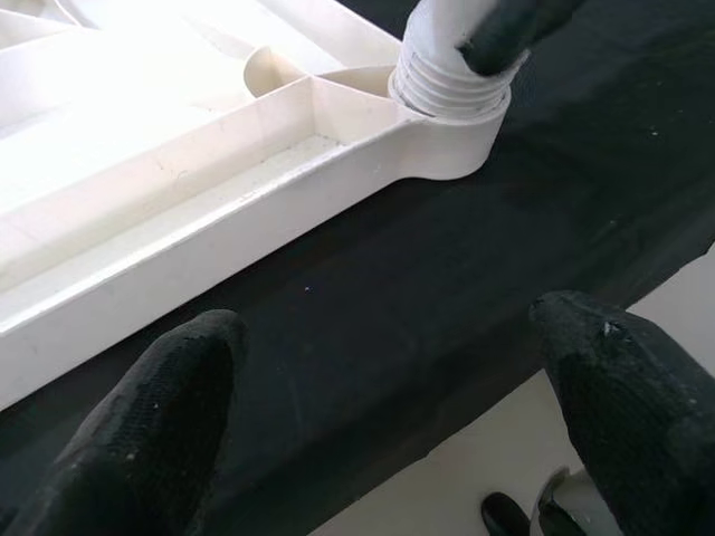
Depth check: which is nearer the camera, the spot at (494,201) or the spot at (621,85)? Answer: Pretty sure it's the spot at (494,201).
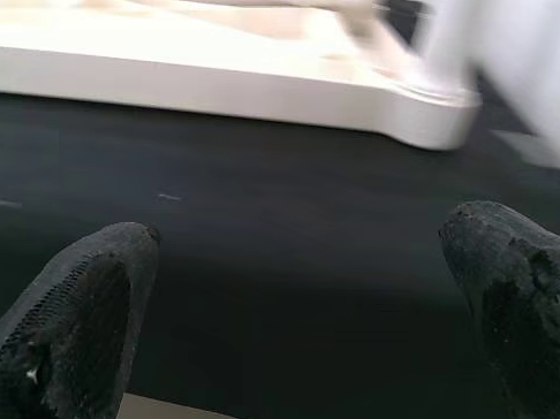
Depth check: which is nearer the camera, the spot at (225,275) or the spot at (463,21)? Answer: Pretty sure it's the spot at (225,275).
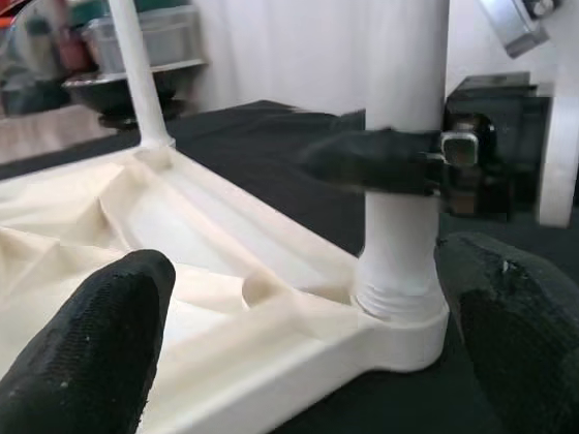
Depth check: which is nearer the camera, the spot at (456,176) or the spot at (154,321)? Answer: Pretty sure it's the spot at (154,321).
